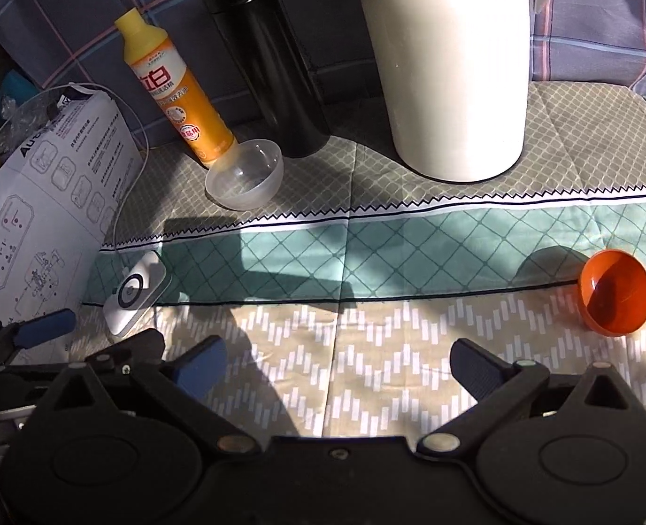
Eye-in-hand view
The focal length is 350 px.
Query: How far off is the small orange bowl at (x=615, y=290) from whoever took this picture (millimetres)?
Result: 204 mm
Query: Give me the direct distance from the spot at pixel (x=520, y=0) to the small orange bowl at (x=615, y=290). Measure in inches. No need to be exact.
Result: 9 in
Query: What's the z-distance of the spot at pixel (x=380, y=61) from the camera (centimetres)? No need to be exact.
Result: 27 cm
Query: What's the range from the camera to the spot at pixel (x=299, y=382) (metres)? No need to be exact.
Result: 0.26 m
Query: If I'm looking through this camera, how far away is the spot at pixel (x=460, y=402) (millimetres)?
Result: 217 mm
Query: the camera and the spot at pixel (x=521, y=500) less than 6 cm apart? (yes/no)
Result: Yes
